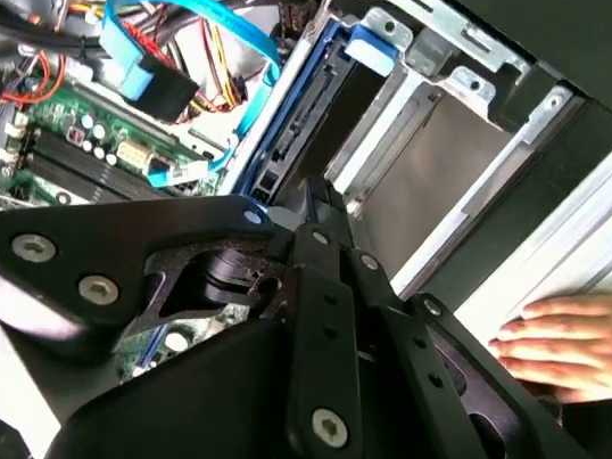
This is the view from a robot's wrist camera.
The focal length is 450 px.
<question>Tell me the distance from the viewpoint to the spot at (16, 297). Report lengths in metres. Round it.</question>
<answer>0.06</answer>
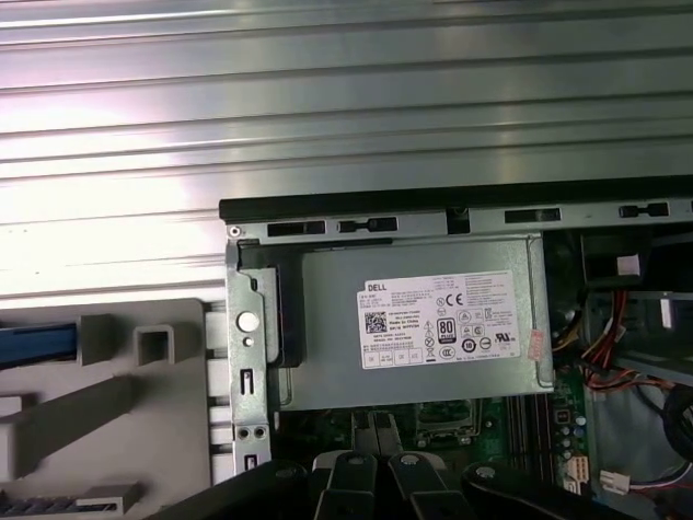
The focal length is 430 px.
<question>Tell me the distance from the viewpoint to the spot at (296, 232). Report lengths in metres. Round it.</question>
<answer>0.20</answer>
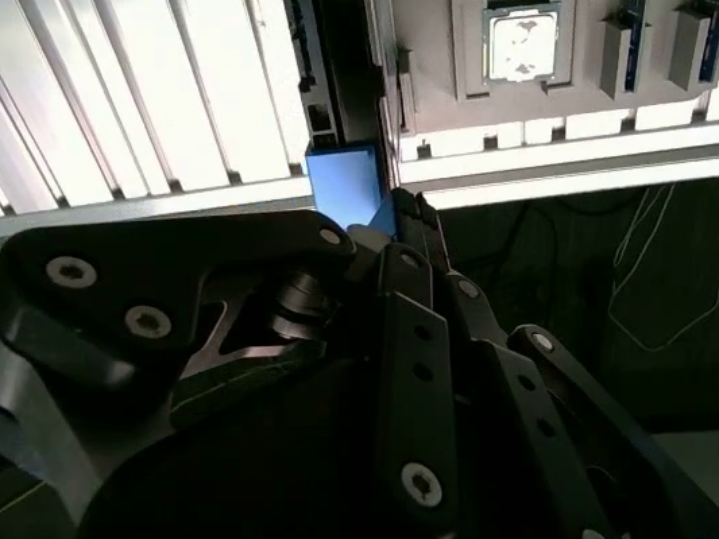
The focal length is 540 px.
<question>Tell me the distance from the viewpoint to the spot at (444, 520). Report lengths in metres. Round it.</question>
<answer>0.06</answer>
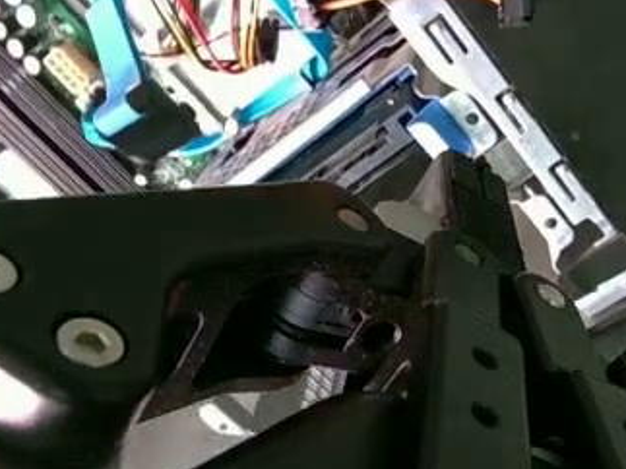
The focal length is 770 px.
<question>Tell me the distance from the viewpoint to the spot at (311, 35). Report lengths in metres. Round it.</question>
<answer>0.24</answer>
